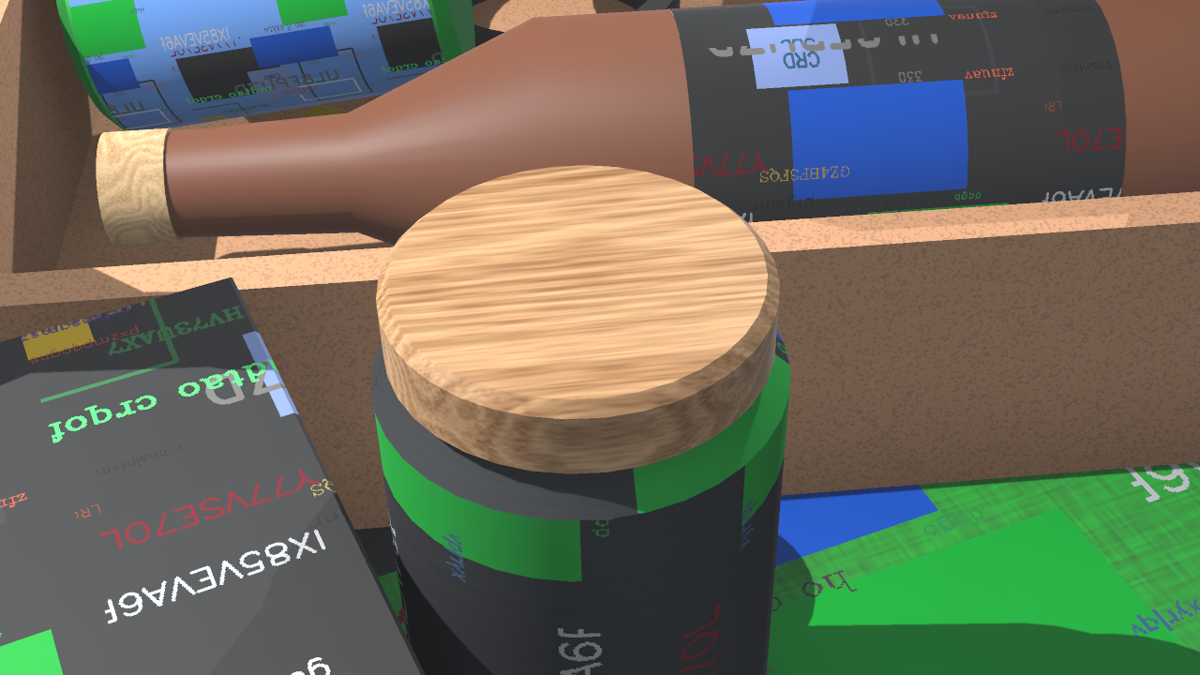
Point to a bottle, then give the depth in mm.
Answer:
(716, 118), 395 mm

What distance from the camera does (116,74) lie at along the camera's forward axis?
457 mm

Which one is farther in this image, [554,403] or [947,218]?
[947,218]

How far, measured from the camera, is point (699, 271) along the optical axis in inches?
9.83

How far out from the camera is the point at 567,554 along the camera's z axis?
241 mm

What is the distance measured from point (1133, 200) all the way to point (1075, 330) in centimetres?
3.2

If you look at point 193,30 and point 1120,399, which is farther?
point 193,30

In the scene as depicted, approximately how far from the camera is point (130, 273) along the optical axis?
0.339m

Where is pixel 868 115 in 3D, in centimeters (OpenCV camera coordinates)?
(6.7, -5.5, 39.7)

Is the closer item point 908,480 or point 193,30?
point 908,480

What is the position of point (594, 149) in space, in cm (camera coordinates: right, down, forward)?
(-0.1, -4.6, 39.3)

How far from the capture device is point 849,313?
354 millimetres

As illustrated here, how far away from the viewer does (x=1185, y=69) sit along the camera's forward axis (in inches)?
15.88

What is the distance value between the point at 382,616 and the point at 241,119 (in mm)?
306

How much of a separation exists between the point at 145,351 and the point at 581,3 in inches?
12.36

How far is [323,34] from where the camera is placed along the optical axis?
0.452 metres

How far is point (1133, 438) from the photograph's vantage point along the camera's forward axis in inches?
15.30

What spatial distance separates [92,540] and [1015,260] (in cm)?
20.1
